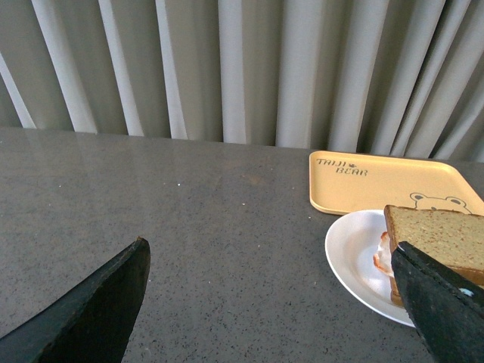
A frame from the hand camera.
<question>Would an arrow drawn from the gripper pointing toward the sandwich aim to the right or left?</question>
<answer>right</answer>
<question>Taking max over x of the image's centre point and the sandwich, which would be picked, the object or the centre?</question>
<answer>the object</answer>
